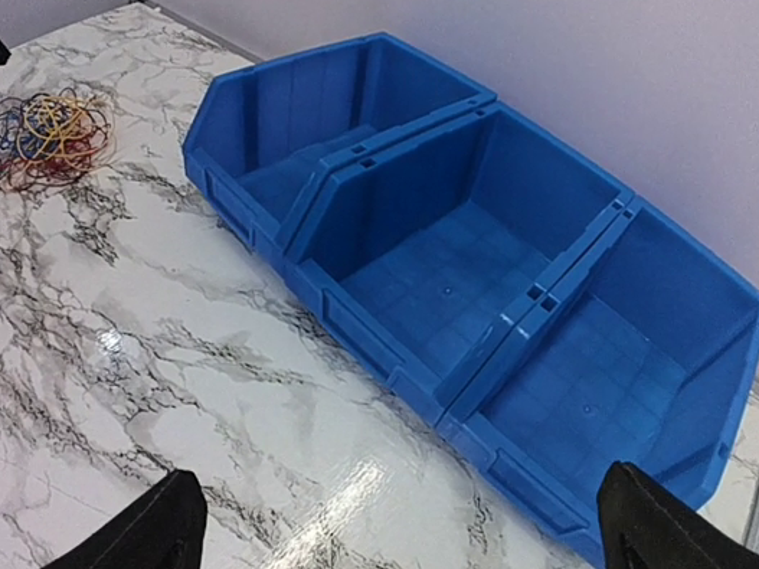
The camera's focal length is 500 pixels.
| left or right from the fingertips to the blue three-compartment plastic bin at (x=537, y=311) | right |
| forward reach from the fingertips to the blue three-compartment plastic bin at (x=537, y=311) | 17.0 cm |
